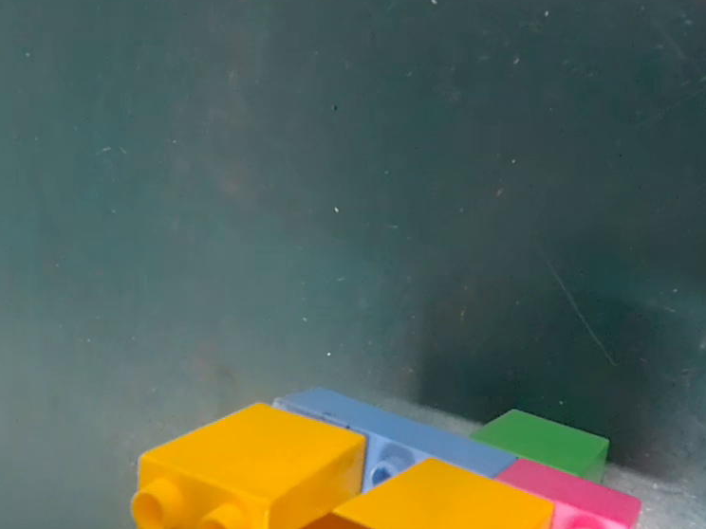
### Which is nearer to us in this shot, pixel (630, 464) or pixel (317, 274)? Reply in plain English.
Of pixel (317, 274) and pixel (630, 464), the one nearer the lens is pixel (630, 464).

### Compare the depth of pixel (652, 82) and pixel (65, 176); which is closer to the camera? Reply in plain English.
Depth-wise, of pixel (652, 82) and pixel (65, 176), the nearer is pixel (652, 82).

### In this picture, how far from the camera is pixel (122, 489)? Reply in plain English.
The z-distance from the camera to pixel (122, 489) is 0.265 metres.

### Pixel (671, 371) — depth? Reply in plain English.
Looking through the camera, pixel (671, 371) is about 0.160 metres away.

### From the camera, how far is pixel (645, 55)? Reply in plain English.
The camera is separated from pixel (645, 55) by 0.167 metres.

